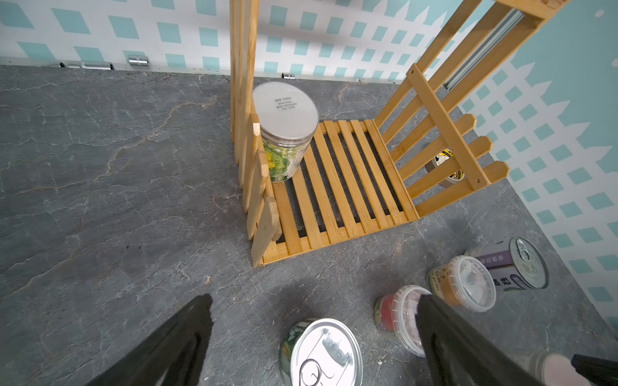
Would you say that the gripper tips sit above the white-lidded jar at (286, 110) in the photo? no
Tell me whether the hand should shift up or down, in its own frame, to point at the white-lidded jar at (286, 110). up
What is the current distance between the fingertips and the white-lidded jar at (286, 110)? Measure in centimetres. roughly 21.1 centimetres
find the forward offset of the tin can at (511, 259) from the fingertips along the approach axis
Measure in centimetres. roughly 18.2 centimetres
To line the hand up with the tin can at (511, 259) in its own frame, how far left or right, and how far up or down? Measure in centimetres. right 30.3 centimetres / down 15.2 centimetres
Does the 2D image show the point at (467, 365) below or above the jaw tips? below
